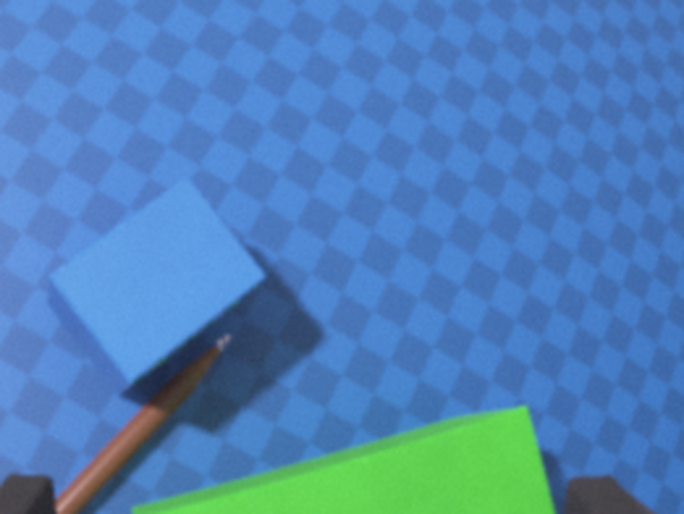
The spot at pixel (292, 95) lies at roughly 30.1 cm from the camera.
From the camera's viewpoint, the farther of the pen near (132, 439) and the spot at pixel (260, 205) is the spot at pixel (260, 205).
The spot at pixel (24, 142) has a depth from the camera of 26.5 cm.
